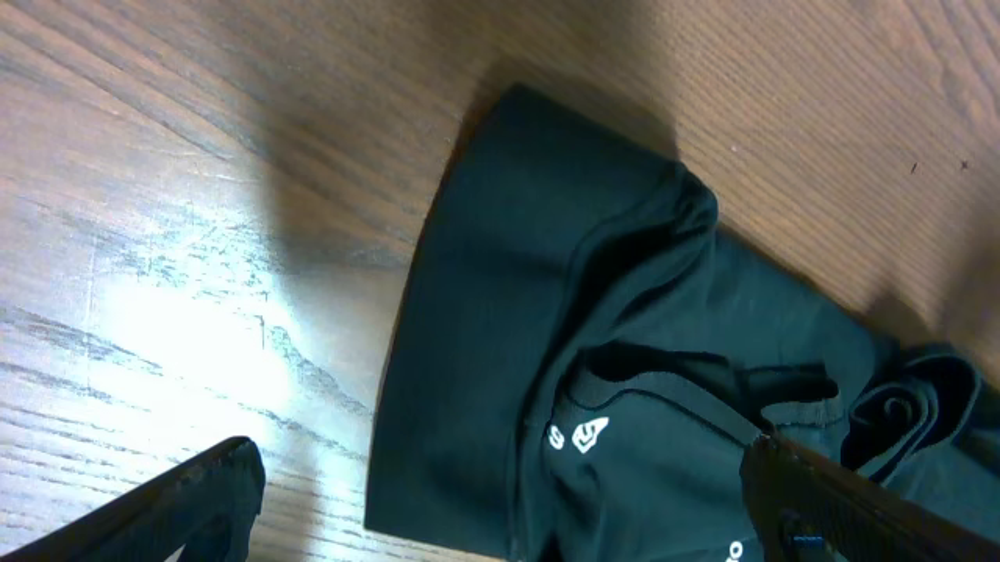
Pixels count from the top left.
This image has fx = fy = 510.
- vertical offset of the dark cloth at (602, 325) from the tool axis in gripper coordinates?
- Down 3.9 centimeters.
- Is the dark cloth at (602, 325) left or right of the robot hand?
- Right.
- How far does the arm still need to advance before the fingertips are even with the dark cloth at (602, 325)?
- Roughly 11.5 centimeters.
